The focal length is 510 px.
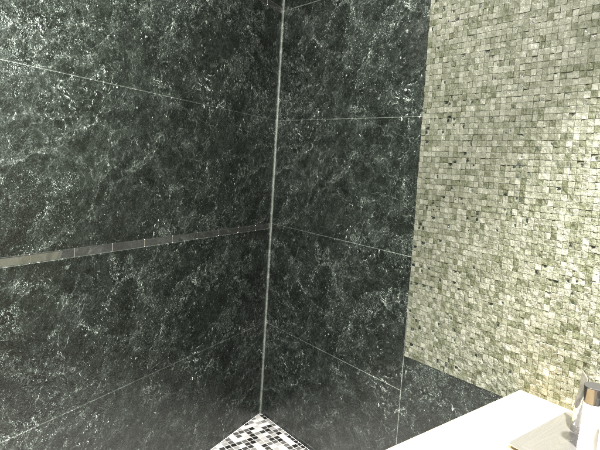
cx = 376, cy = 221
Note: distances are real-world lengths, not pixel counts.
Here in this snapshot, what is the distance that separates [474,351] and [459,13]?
121 cm

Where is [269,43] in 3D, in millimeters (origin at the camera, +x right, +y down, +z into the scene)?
(-540, -894, 2577)

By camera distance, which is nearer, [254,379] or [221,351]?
[221,351]

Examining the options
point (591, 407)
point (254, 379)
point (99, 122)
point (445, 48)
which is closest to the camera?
point (591, 407)

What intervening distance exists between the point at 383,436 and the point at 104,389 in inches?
43.2

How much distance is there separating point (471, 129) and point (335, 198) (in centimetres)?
80

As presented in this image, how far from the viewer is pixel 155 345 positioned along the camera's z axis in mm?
2054

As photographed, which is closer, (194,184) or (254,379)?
(194,184)

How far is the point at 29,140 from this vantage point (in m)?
1.49

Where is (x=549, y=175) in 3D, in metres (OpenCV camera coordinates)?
(0.54, -0.14, 1.59)

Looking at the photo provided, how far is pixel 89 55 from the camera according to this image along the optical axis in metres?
1.64

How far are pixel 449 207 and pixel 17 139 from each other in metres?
1.37

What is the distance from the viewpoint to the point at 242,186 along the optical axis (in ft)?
8.19

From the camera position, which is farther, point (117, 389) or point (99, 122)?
point (117, 389)

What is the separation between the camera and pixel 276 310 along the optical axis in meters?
2.75

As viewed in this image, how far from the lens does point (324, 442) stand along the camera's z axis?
8.05 feet

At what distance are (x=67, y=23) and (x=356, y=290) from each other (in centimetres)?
143

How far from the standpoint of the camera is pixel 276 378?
109 inches

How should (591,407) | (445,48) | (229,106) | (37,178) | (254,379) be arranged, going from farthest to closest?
(254,379) → (229,106) → (445,48) → (37,178) → (591,407)

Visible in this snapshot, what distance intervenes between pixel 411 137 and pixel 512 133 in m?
0.45

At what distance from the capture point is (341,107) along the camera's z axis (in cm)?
233

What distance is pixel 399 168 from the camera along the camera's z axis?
2069 millimetres

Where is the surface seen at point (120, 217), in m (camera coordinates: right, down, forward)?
(-0.91, -0.01, 1.82)
